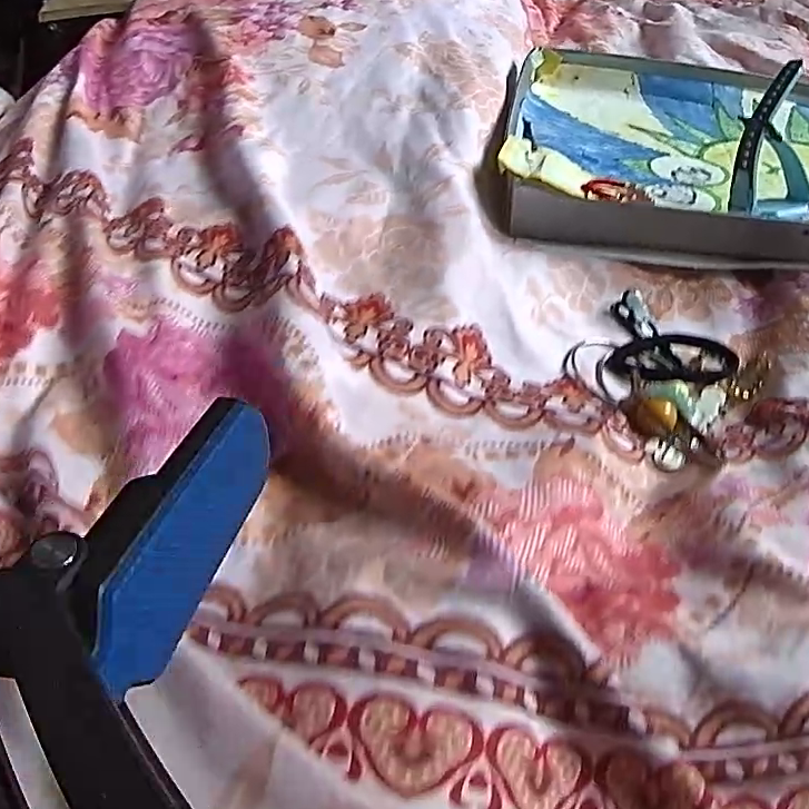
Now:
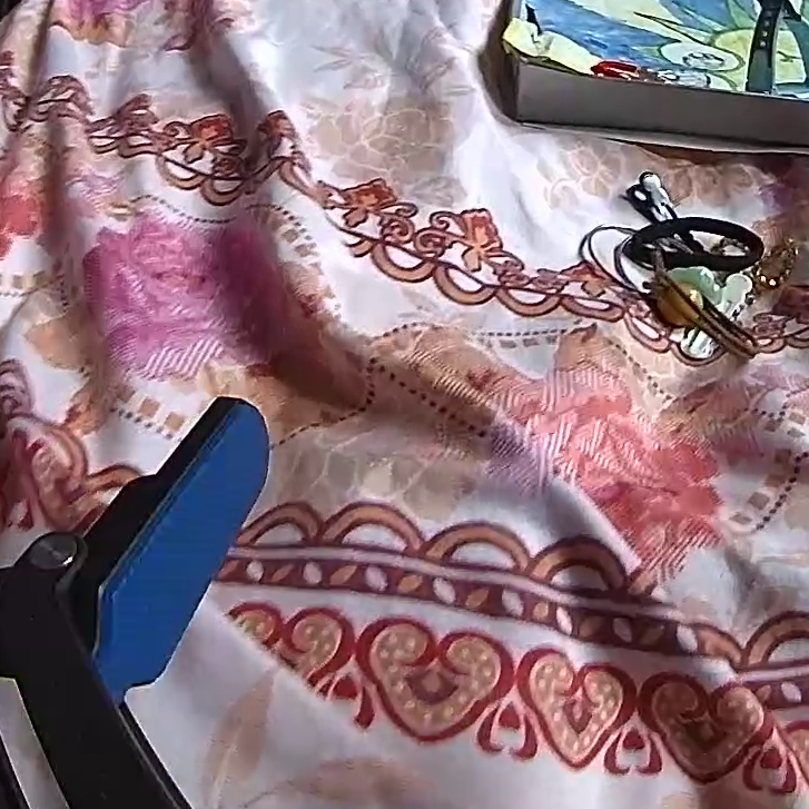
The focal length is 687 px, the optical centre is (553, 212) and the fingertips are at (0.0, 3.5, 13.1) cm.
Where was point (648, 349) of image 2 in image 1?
[622, 460]
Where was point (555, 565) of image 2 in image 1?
[525, 654]
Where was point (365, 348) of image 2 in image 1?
[362, 460]
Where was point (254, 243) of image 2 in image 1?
[262, 354]
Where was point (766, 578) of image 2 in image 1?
[714, 672]
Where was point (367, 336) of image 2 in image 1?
[364, 447]
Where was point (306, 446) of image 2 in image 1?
[307, 543]
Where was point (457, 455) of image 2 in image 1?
[442, 556]
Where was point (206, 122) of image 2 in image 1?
[217, 230]
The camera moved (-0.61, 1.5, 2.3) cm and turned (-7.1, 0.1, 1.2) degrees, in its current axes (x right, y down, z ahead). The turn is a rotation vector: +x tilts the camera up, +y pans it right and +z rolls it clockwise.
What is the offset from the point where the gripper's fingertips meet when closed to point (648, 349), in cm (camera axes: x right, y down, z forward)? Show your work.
Same point in image 1: (622, 460)
Lens distortion: too large to triangulate
Depth ≈ 25.7 cm
Right of the camera = (x - centre x) · depth / focal length = (648 - 553) · 25.7 / 687 = 3.6 cm
Down from the camera = (y - centre y) · depth / focal length = (349 - 212) · 25.7 / 687 = 5.1 cm
From the fingertips = (right, down, depth) - fingertips = (3.6, 5.1, 25.7) - (0.0, 3.5, 13.1) = (3.6, 1.6, 12.6) cm
Would the fingertips close on that exact spot? no
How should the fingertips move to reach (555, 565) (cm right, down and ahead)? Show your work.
Same point in image 1: (525, 654)
Lens distortion: too large to triangulate
Depth ≈ 14.2 cm
Right of the camera ≈ 0.0 cm
Down from the camera ≈ 8.1 cm
From the fingertips = (right, down, depth) - fingertips = (0.0, 8.1, 14.2) - (0.0, 3.5, 13.1) = (0.0, 4.6, 1.1) cm
Would the fingertips close on that exact spot? no
